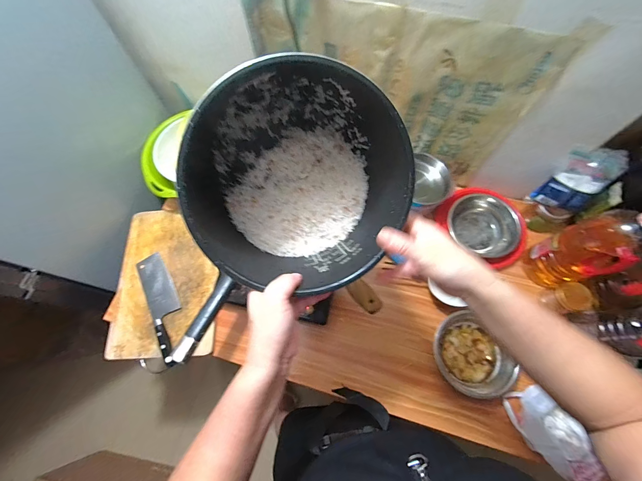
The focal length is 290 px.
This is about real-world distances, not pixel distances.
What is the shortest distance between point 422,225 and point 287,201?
18.0 centimetres

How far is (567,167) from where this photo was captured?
24.59 inches

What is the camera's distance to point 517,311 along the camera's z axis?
0.283 m

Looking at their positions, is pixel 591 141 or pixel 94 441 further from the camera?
pixel 94 441

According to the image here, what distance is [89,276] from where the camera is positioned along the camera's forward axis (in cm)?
74.7

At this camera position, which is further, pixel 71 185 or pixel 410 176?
pixel 71 185

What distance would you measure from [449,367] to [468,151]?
1.640 ft

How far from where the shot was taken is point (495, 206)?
29.23 inches

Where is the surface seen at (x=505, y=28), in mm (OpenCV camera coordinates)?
(278, -320, 441)

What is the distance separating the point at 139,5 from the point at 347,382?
902 millimetres

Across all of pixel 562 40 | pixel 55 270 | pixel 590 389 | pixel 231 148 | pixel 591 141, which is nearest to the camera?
pixel 590 389

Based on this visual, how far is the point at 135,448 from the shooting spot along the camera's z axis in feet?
4.111

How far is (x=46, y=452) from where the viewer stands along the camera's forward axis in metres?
1.215

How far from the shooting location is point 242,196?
1.315 ft

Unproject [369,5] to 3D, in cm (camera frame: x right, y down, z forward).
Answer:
(7.9, -38.0, 47.4)

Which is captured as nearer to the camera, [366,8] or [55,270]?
[366,8]

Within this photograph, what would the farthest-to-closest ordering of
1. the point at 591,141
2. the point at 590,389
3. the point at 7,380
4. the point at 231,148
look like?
the point at 7,380 → the point at 591,141 → the point at 231,148 → the point at 590,389

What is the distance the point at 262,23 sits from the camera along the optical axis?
536mm

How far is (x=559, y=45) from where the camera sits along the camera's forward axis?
17.39 inches

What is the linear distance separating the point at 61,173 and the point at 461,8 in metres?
0.879

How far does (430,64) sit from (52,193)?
851mm

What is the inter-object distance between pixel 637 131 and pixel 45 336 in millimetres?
2115

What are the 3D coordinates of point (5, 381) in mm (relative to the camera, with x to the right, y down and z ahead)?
(-1284, 574, 1189)
